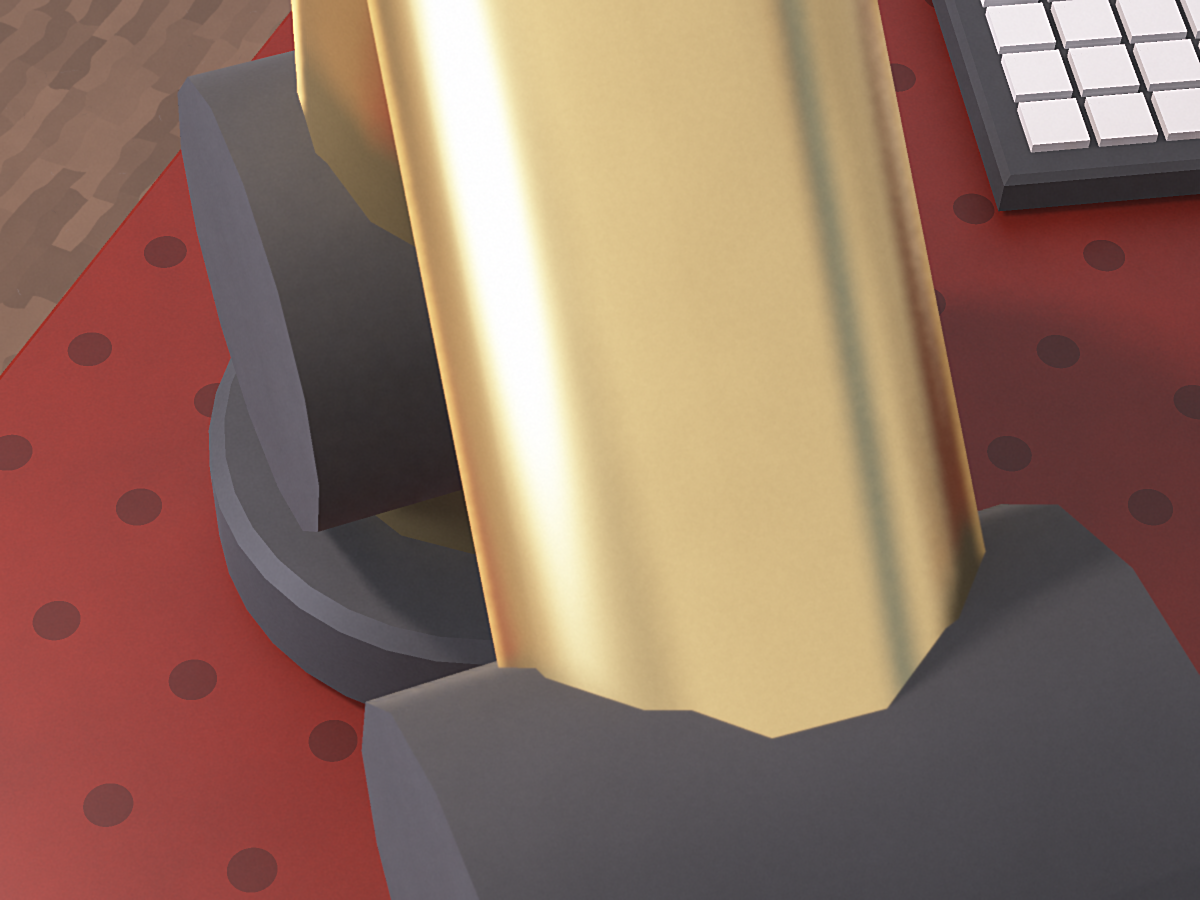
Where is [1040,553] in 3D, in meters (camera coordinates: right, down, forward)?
(0.067, 0.016, 0.399)

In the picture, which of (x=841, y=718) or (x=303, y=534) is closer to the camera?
(x=841, y=718)

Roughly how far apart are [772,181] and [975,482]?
0.302 meters

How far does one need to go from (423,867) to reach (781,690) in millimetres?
64

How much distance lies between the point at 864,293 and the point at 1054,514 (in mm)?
53

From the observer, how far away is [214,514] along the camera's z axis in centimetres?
65.1

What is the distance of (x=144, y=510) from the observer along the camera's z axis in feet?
2.137

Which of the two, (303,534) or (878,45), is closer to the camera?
(878,45)

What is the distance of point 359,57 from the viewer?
1.593ft

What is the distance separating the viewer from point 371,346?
1.717ft

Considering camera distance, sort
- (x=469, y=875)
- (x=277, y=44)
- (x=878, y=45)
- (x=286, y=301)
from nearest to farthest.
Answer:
1. (x=469, y=875)
2. (x=878, y=45)
3. (x=286, y=301)
4. (x=277, y=44)

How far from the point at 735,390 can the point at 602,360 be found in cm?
1.9

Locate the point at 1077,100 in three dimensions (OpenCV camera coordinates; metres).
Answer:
(0.132, -0.096, 0.728)

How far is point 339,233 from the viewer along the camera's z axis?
0.521 metres

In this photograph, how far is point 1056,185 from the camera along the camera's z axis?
71.3 cm

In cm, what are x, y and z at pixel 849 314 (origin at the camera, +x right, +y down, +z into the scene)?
(3.6, -1.9, 38.0)

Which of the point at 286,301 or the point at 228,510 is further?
the point at 228,510

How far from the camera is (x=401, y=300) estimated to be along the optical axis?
52.3 centimetres

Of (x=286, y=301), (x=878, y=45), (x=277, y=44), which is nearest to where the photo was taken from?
(x=878, y=45)

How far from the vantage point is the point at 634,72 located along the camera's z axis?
14.64 inches

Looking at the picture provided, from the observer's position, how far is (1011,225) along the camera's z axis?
718mm

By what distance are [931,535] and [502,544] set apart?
0.063 meters

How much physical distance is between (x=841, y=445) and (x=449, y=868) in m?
0.082
